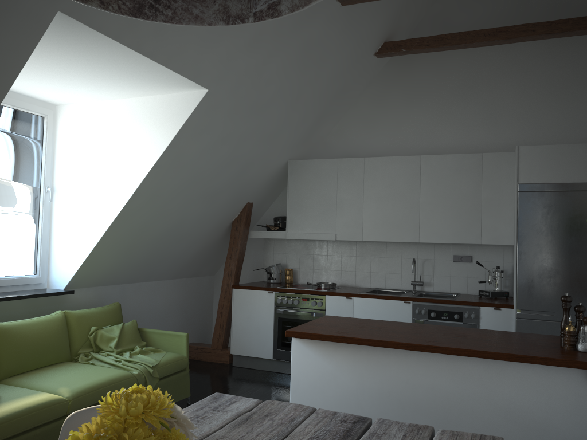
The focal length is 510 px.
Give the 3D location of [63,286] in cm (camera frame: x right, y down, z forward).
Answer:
(-200, 58, 442)

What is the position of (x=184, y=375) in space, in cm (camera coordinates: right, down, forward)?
(-93, 133, 433)

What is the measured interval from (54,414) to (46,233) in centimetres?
191

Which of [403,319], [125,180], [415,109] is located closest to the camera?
[125,180]

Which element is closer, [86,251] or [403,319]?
[86,251]

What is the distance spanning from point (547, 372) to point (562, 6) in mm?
4346

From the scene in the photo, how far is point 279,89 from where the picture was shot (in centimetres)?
467

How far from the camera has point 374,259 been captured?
5.87 meters

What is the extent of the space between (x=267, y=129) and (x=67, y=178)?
6.22ft

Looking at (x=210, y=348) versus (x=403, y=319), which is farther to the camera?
(x=210, y=348)

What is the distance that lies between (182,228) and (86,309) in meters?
1.27

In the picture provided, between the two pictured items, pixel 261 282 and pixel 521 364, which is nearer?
pixel 521 364

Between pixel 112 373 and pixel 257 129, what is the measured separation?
2.51 meters

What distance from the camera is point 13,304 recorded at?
3.97 metres

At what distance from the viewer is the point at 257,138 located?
5.01 meters

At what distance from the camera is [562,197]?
4464 mm

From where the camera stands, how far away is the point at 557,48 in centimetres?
524

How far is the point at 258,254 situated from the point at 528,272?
3.18 m

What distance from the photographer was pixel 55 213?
450 centimetres

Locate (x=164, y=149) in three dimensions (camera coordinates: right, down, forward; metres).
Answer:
(-1.04, -0.56, 4.07)

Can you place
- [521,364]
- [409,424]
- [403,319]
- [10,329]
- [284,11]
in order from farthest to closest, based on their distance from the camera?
[403,319] > [10,329] > [521,364] > [409,424] > [284,11]

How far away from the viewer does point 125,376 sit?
12.0ft

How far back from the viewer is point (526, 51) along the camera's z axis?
5.36 metres
